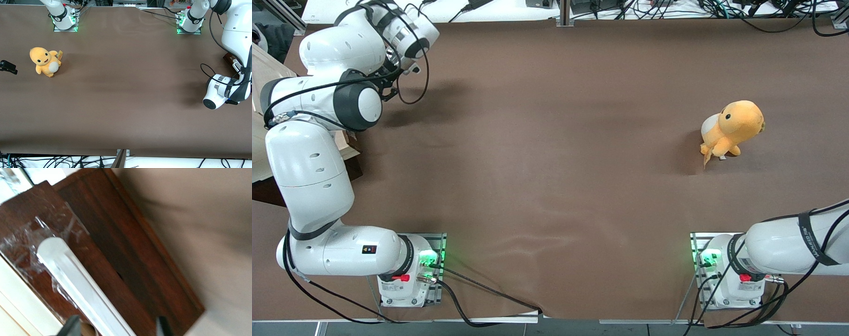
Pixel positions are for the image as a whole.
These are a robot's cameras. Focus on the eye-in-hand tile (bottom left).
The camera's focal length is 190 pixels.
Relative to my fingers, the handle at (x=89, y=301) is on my left.
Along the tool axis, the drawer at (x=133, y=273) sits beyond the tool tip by 0.18 meters.
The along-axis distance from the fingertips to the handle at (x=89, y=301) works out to 0.06 meters.
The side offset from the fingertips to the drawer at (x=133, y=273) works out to 0.02 meters right.
